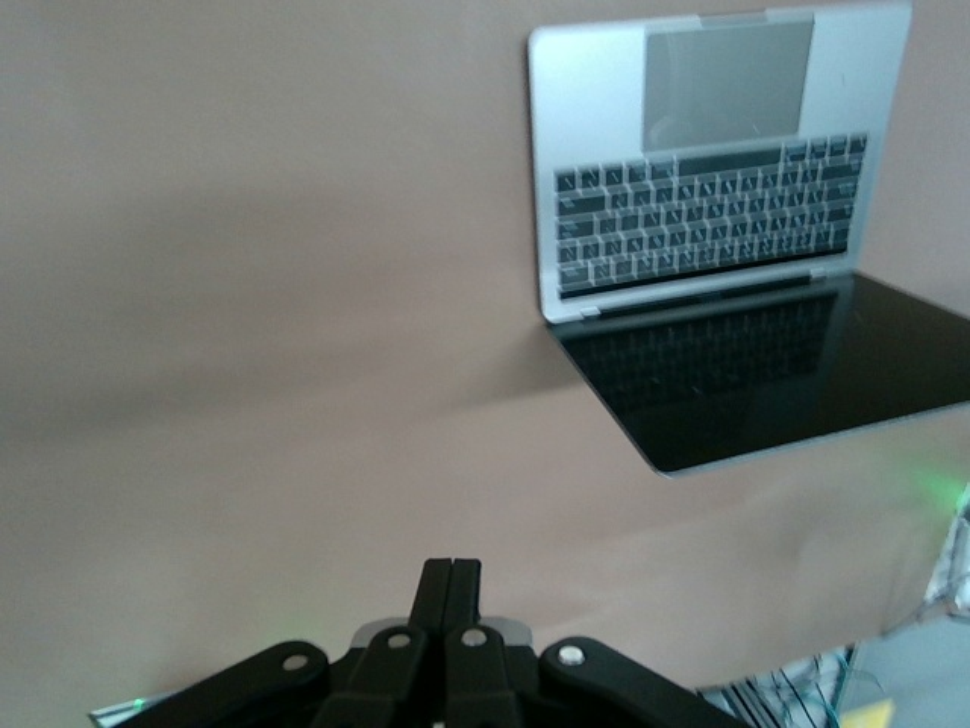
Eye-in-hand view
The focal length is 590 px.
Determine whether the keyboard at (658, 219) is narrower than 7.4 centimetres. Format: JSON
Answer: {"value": false}
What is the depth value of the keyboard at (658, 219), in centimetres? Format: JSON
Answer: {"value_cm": 47.0}
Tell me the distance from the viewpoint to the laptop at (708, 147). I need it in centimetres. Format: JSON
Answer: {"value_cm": 45.3}
